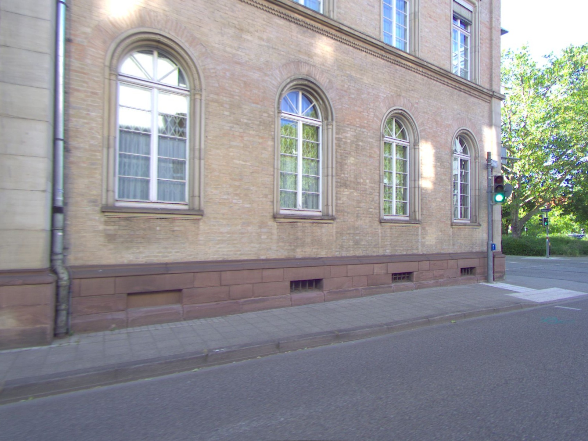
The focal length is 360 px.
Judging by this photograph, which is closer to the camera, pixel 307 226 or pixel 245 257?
pixel 245 257

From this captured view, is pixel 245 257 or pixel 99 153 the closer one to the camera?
pixel 99 153

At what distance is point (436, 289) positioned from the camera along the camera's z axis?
9021 millimetres

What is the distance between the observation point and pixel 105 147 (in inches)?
224

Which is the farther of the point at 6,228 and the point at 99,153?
the point at 99,153

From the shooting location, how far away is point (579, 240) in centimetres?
2736

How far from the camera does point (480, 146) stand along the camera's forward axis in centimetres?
1147

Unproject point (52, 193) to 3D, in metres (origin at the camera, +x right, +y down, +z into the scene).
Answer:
(-3.36, -0.36, 5.21)

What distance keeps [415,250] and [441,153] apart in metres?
2.93

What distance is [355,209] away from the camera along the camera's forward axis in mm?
8451

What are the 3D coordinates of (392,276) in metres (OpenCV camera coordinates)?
(2.58, 1.40, 9.31)

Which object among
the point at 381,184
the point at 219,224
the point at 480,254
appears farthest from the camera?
the point at 480,254

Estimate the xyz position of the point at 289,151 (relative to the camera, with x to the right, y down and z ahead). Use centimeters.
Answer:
(-10, -148, 814)

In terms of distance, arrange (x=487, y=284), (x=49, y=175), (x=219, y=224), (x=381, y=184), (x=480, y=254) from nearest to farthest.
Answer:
(x=49, y=175), (x=219, y=224), (x=381, y=184), (x=487, y=284), (x=480, y=254)

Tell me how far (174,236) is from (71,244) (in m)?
1.45

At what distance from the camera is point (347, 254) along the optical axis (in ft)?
27.1

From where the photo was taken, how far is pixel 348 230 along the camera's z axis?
8.30 m

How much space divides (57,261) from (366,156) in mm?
6455

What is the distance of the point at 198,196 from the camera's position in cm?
641

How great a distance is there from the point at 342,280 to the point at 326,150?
2.82 metres

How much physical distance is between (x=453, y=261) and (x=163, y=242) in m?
8.16

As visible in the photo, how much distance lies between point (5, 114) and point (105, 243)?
201 cm

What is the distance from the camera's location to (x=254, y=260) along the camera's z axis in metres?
6.97
